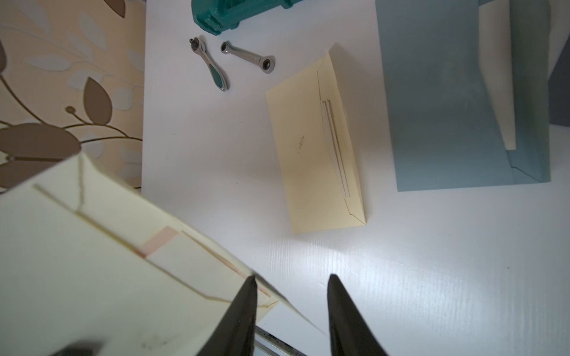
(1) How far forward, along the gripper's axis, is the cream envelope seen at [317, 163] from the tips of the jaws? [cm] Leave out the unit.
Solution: 19.6
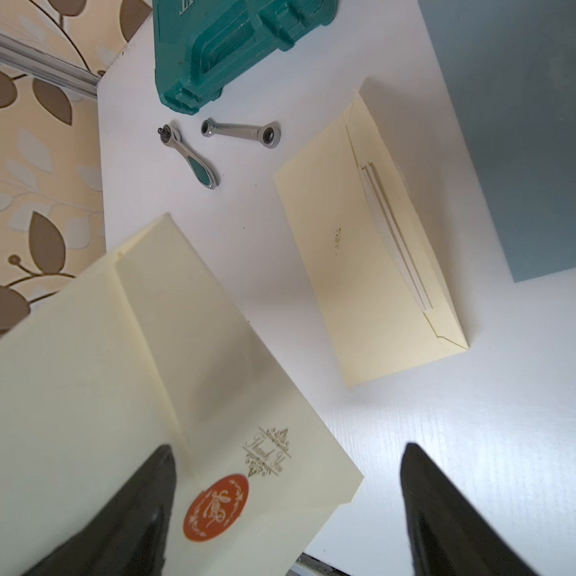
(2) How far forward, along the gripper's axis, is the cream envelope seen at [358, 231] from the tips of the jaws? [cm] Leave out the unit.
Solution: 21.7
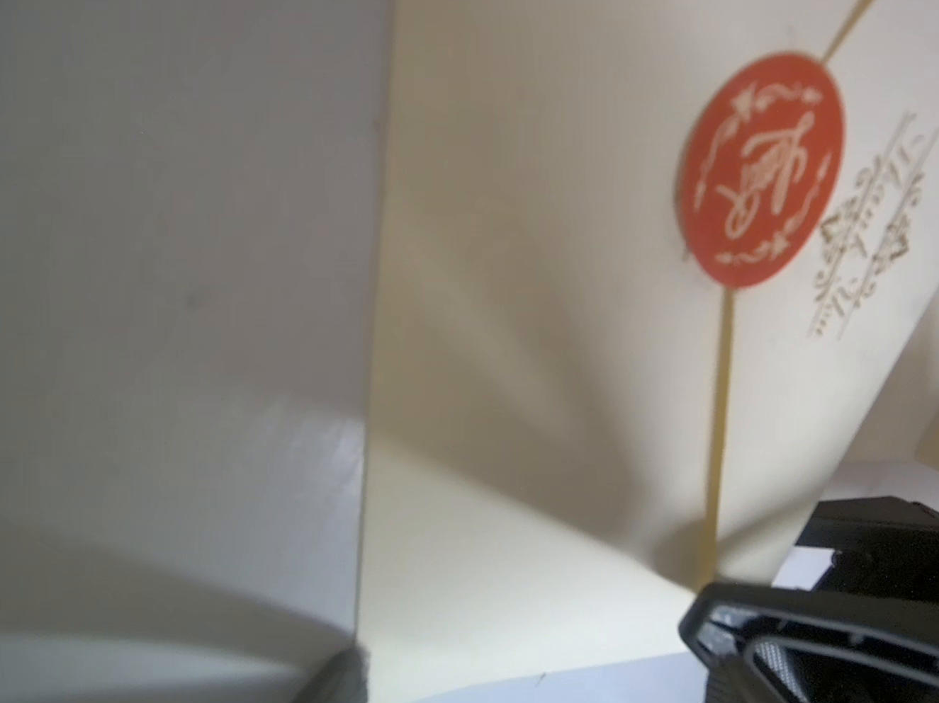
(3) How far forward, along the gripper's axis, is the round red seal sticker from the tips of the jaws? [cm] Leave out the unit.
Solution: 2.0
